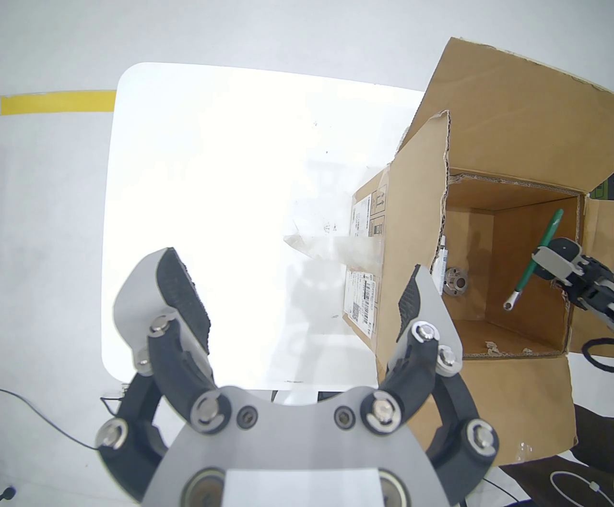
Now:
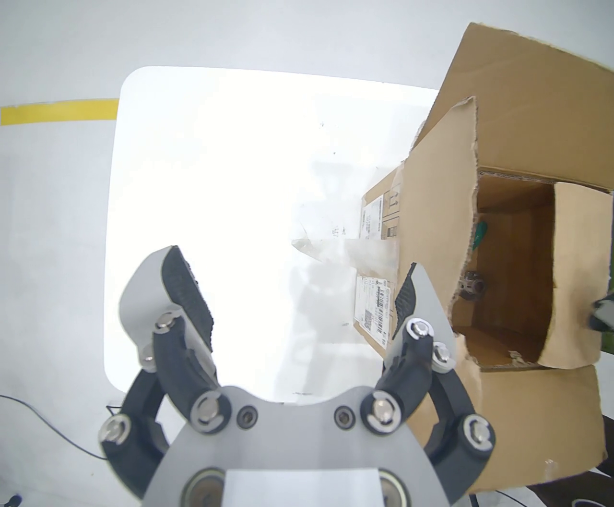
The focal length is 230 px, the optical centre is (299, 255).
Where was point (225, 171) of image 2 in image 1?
[220, 167]
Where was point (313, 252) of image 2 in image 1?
[304, 248]
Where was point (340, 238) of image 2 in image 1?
[330, 235]
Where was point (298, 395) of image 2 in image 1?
[290, 383]
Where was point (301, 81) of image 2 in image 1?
[295, 81]
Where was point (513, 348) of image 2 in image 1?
[490, 339]
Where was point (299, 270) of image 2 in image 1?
[295, 266]
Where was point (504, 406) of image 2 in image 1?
[478, 391]
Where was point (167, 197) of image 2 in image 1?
[163, 192]
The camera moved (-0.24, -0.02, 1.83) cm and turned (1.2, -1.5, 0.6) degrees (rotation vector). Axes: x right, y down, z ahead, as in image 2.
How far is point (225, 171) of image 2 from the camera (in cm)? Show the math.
Match in image 1: (220, 167)
Lens distortion: small
With the camera's turn undone = (220, 167) rotated by (-1.2, 1.5, -0.6) degrees = (226, 174)
Parallax in y = 174 − 171 = 3 px, too small to triangulate
Depth by eye ≈ 39.9 cm
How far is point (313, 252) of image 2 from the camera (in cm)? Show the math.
Match in image 1: (304, 248)
Lens distortion: small
With the camera's turn undone = (304, 248) rotated by (-1.2, 1.5, -0.6) degrees = (310, 253)
Parallax in x = 310 − 313 = -3 px, too small to triangulate
Depth by eye ≈ 40.7 cm
